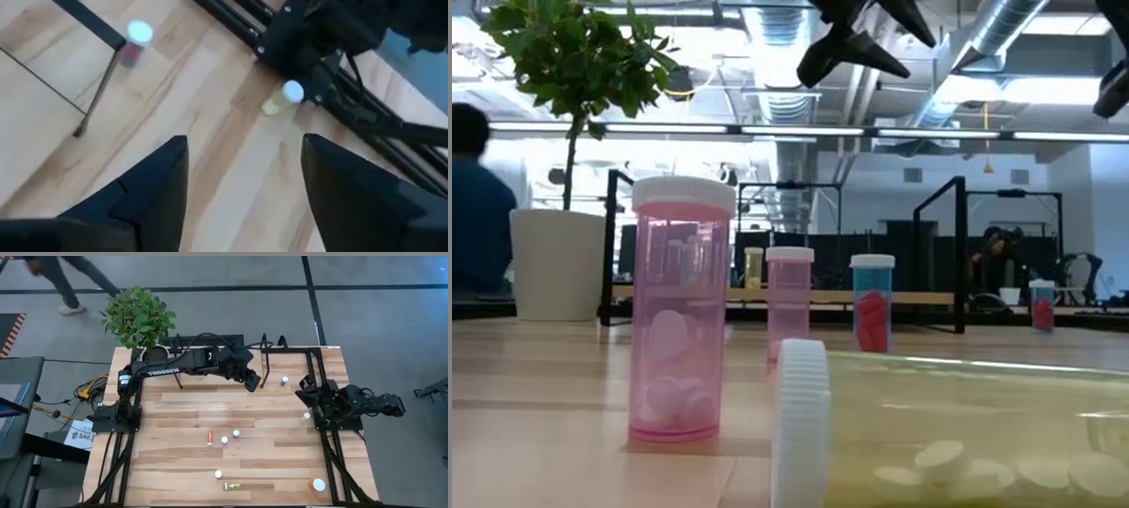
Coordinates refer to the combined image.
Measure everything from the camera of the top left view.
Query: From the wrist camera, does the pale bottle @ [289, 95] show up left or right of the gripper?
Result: right
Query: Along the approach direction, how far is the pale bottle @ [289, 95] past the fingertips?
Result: approx. 30.1 cm
